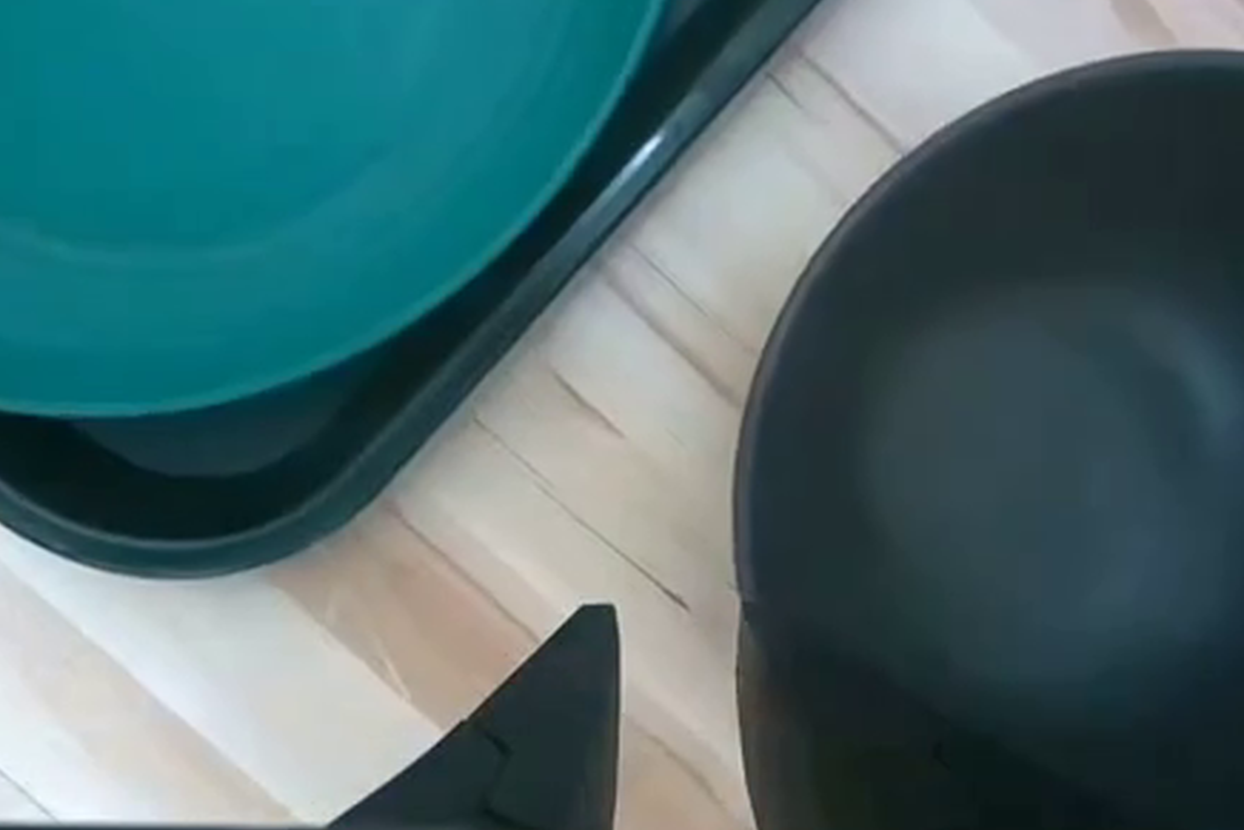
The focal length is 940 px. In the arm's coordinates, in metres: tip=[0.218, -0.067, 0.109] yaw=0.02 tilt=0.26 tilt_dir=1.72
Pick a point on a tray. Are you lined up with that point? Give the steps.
Tray: at (195, 492)
Going straight down, the gripper lands at: (645, 501)
Offset right in the image ≈ -0.111 m
Offset up in the image ≈ 0.002 m
Image right, in the arm's axes = (cos(yaw), sin(yaw)) = (cos(0.02), sin(0.02)) = (1.000, 0.020)
Image up, in the arm's axes = (-sin(yaw), cos(yaw)) = (-0.020, 1.000)
Move = offset right × image right + offset up × image up = -0.111 × (1.000, 0.020) + 0.002 × (-0.020, 1.000) = (-0.111, 0.000) m
Target = tip + move = (0.218, -0.067) + (-0.111, 0.000) = (0.107, -0.067) m
Length of the move = √((-0.111)² + 0.000²) = 0.111 m
Lined up (within 0.02 m)? 0.111 ≥ 0.02, so no
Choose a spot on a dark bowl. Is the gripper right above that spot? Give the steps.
Dark bowl: at (1119, 469)
Going straight down, the gripper lands at: (645, 501)
Offset right in the image ≈ 0.113 m
Offset up in the image ≈ 0.010 m
Image right, in the arm's axes = (cos(yaw), sin(yaw)) = (cos(0.02), sin(0.02)) = (1.000, 0.020)
Image up, in the arm's axes = (-sin(yaw), cos(yaw)) = (-0.020, 1.000)
Move = offset right × image right + offset up × image up = 0.113 × (1.000, 0.020) + 0.010 × (-0.020, 1.000) = (0.113, 0.012) m
Target = tip + move = (0.218, -0.067) + (0.113, 0.012) = (0.331, -0.055) m
Length of the move = √(0.113² + 0.012²) = 0.114 m
Lined up (within 0.02 m)? 0.114 ≥ 0.02, so no
